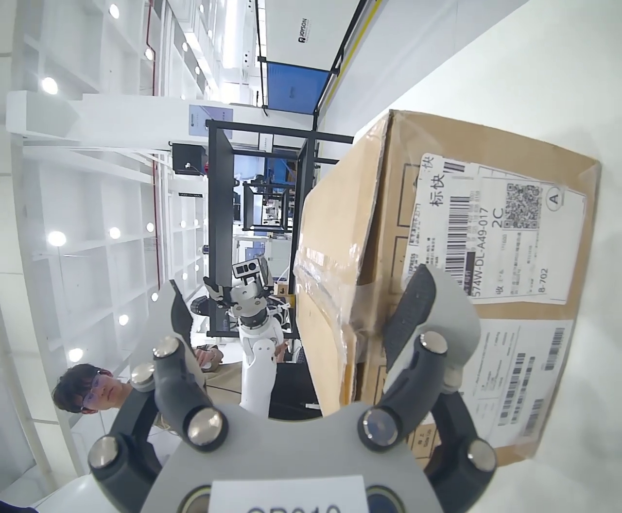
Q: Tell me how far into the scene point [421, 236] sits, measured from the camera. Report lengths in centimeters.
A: 12.8
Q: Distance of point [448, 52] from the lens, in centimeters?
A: 115.2
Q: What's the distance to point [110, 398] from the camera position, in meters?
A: 0.913
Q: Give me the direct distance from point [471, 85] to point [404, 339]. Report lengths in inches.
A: 12.9
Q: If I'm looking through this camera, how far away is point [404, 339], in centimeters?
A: 8.0
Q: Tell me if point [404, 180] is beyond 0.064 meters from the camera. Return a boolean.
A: True
